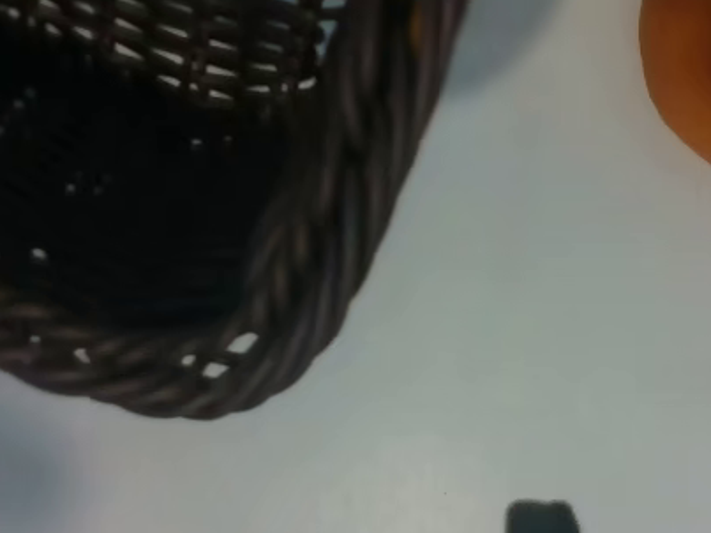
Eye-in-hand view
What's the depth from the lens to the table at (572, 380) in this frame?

Around 10.6 inches.

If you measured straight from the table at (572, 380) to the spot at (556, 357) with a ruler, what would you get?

Around 0.3 inches.

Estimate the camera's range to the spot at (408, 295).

Around 11.0 inches.

